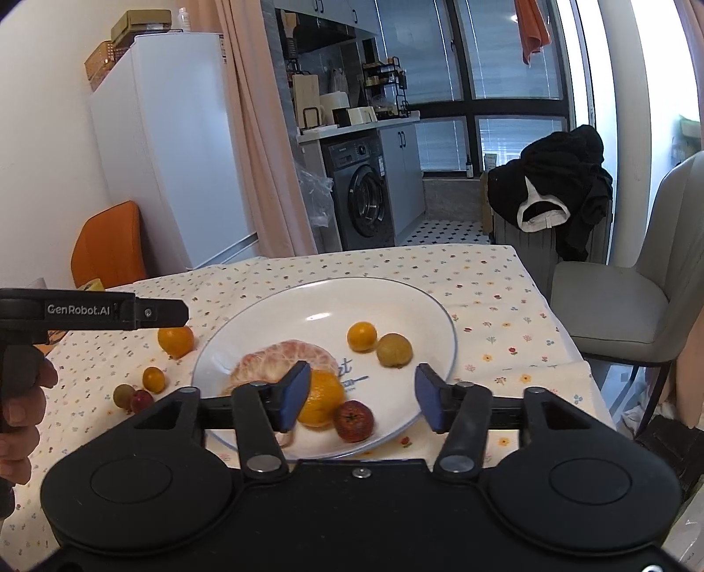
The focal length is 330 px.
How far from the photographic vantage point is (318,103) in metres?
1.584

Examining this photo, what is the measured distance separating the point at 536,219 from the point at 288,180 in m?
0.949

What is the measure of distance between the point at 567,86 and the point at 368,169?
1.650 m

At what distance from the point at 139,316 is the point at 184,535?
6.80 inches

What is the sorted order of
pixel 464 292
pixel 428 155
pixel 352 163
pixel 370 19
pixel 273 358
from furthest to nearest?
pixel 428 155 > pixel 370 19 > pixel 352 163 > pixel 464 292 > pixel 273 358

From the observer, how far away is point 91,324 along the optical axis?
12.4 cm

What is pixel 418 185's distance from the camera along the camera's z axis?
2590mm

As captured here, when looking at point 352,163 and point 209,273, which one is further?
point 352,163

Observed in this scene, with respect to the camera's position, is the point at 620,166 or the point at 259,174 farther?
the point at 259,174

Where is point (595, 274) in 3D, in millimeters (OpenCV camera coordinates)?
(750, -51, 859)

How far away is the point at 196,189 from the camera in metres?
0.987

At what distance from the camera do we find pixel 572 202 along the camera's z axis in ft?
2.769

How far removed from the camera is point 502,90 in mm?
2045

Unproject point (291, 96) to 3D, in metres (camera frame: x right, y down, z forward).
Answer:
(-0.360, -1.005, 1.461)

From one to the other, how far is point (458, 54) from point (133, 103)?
2.358 meters

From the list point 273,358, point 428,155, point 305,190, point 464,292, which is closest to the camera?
point 273,358

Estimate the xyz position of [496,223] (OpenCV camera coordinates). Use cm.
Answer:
(48.9, -24.5, 110.8)

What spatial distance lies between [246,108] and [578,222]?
1236 millimetres

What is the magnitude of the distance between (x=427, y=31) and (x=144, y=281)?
9.216 ft

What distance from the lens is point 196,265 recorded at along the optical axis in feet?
3.374

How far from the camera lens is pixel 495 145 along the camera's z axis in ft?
7.666

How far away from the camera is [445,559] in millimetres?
34

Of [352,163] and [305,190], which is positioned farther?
[352,163]
